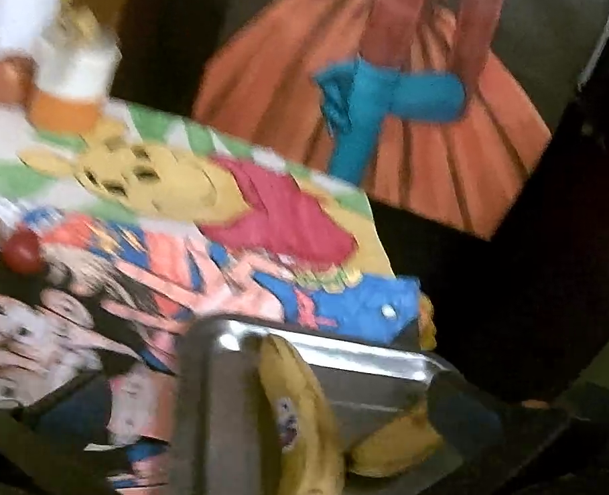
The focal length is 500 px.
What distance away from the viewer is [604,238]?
0.768 meters

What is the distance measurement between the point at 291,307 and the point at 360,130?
0.511 meters

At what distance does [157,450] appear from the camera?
0.230 meters

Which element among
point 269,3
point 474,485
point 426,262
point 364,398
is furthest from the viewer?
point 426,262

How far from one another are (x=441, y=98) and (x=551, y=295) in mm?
429

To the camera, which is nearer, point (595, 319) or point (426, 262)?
point (595, 319)

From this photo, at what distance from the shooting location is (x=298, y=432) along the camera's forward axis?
24.0 centimetres

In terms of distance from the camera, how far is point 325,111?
778 millimetres

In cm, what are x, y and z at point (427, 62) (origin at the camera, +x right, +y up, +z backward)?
(19.8, 29.2, -73.6)

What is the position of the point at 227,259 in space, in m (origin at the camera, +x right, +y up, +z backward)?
(-0.056, -0.009, -0.360)

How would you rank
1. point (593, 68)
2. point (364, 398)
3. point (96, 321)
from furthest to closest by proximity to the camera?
point (593, 68) > point (364, 398) > point (96, 321)

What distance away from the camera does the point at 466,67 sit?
74.0 centimetres

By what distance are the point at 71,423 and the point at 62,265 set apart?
23.5cm

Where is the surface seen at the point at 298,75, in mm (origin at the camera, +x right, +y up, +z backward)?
(-7, 268, -744)

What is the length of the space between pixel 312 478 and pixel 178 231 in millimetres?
222

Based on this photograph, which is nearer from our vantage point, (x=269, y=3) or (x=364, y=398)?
(x=364, y=398)

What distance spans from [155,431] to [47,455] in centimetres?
18.1

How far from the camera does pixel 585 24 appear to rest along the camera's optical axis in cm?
69.4

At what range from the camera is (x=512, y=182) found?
0.856 meters

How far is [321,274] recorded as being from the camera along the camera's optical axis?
37.9cm

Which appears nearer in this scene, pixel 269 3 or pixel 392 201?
pixel 269 3

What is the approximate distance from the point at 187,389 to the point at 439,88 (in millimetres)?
665

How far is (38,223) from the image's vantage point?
0.325 meters
